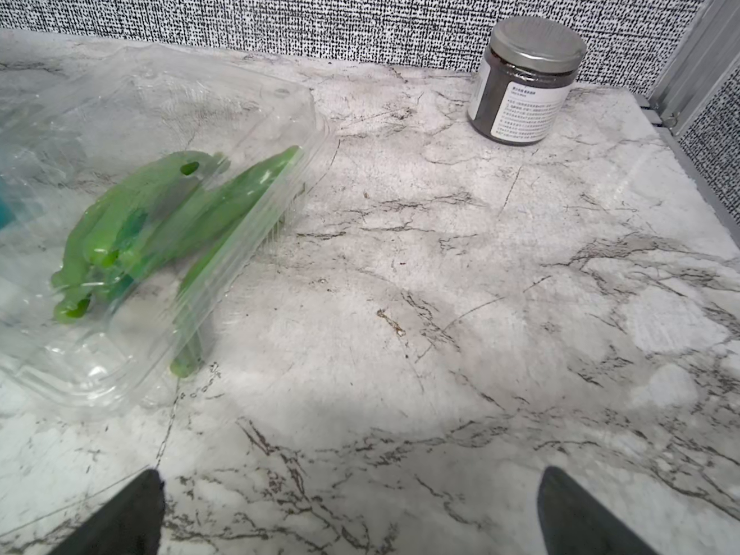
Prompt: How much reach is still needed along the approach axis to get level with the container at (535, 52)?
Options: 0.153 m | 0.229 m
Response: 0.229 m

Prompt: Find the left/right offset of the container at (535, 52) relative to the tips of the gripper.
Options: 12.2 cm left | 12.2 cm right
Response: 12.2 cm right

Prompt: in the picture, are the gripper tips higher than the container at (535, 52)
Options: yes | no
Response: no

